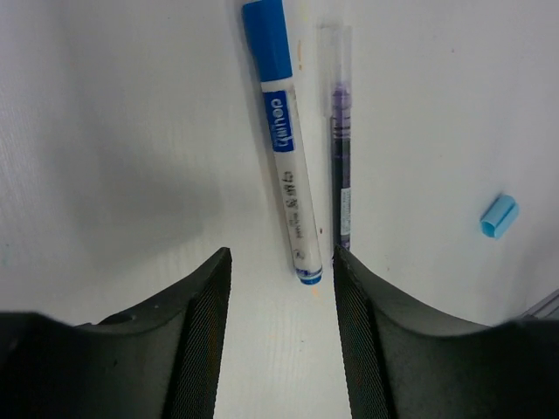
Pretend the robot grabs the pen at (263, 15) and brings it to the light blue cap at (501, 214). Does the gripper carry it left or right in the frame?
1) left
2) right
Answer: 2)
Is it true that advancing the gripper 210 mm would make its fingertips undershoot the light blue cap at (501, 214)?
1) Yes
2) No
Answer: 2)
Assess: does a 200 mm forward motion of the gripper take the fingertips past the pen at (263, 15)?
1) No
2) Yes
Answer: 2)
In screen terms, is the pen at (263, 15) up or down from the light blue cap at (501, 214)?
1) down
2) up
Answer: 2)
